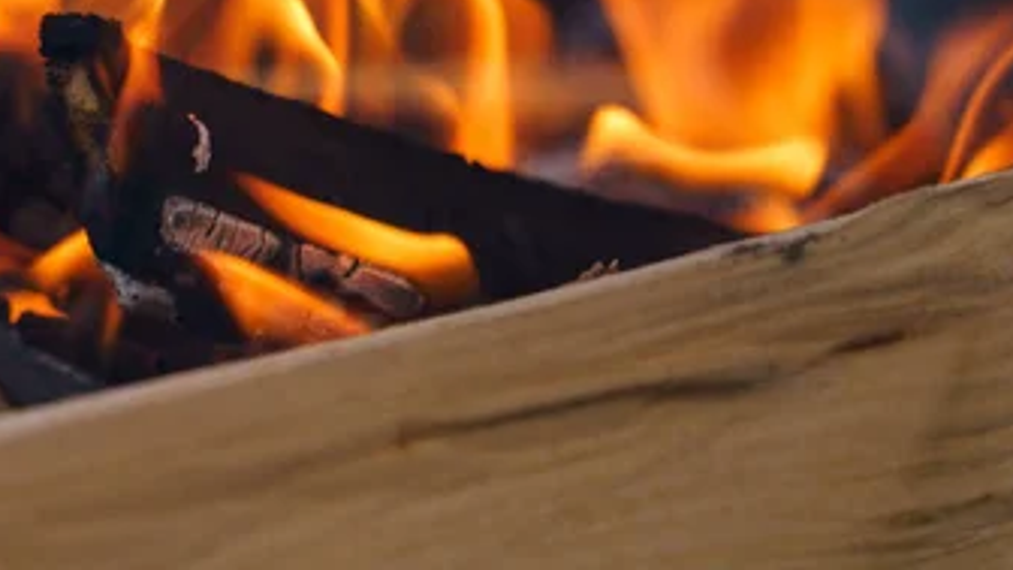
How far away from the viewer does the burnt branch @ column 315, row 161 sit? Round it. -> 88 centimeters
